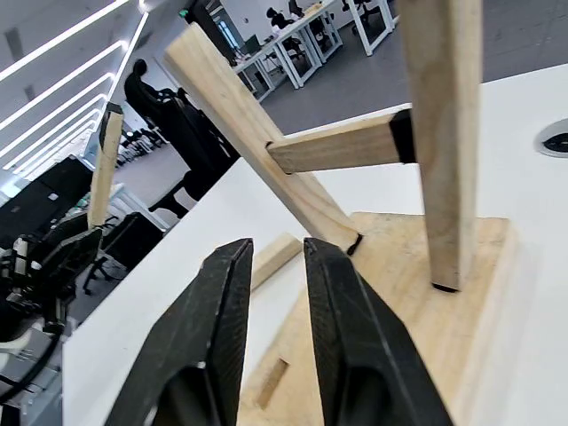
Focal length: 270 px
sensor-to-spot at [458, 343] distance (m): 0.162
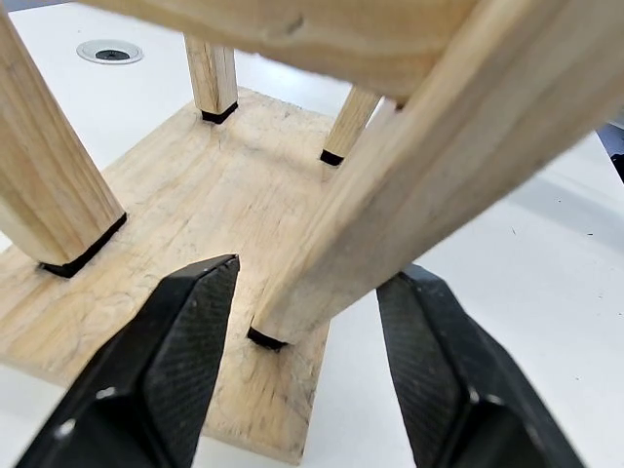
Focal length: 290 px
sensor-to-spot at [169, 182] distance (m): 0.172
